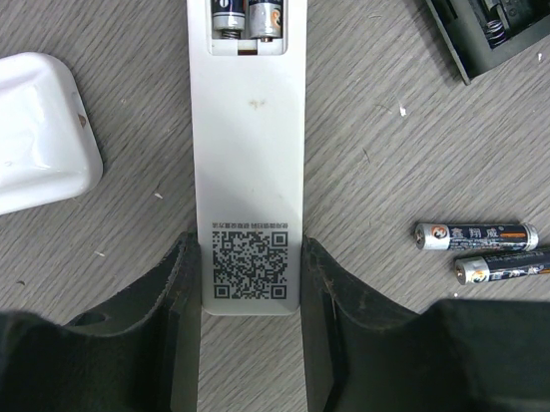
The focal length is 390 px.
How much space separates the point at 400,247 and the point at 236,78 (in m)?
0.091

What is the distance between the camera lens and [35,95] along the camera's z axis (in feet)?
0.391

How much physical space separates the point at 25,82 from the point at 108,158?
1.43 inches

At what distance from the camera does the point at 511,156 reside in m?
0.146

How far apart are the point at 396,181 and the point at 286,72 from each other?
0.203 feet

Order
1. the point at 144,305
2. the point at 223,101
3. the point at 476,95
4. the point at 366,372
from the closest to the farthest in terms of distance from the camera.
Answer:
the point at 366,372
the point at 144,305
the point at 223,101
the point at 476,95

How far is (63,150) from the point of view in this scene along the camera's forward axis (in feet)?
0.409

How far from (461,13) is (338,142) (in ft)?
0.181

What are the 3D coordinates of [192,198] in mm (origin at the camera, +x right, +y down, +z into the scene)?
(-32, -3, 148)

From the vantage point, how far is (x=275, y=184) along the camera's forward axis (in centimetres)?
12.3

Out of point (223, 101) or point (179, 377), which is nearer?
point (179, 377)

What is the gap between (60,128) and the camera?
123 millimetres

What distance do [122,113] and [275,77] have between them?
61 mm

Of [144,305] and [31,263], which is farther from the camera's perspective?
[31,263]

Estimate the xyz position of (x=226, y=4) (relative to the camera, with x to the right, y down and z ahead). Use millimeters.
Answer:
(-14, -57, 109)

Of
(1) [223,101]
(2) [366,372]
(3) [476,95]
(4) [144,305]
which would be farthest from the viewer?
(3) [476,95]

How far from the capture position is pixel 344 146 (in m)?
0.144

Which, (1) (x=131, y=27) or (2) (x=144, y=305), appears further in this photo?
(1) (x=131, y=27)

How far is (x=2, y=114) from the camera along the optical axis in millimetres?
119

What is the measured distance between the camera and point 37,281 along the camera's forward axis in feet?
0.512

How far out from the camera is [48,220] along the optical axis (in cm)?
14.9

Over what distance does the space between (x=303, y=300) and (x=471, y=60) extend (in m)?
0.095

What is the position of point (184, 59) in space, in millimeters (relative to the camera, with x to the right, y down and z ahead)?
(-32, -51, 134)
